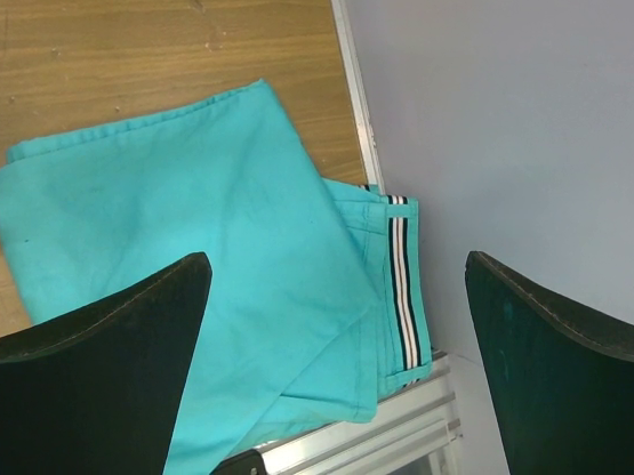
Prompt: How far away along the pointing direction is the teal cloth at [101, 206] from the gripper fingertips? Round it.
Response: Around 12 cm forward.

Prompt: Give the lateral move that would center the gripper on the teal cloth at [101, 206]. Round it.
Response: Roughly 17 cm to the left.

